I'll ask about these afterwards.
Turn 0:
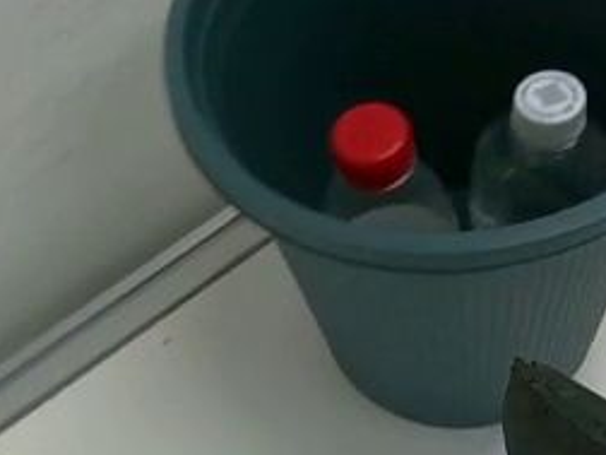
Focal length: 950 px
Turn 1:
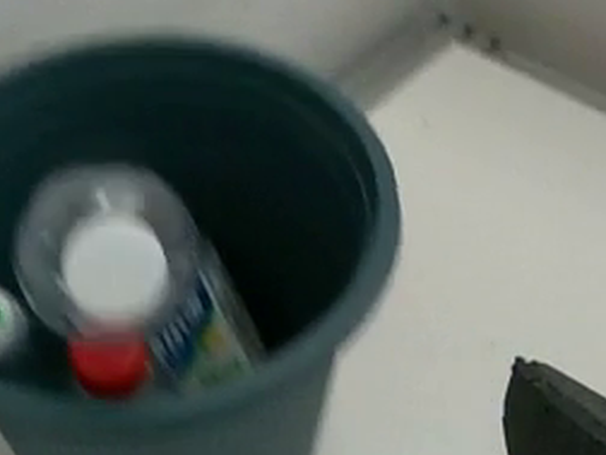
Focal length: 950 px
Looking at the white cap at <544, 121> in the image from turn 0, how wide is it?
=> 0.03 meters.
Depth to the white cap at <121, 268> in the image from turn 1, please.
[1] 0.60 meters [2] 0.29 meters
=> 2
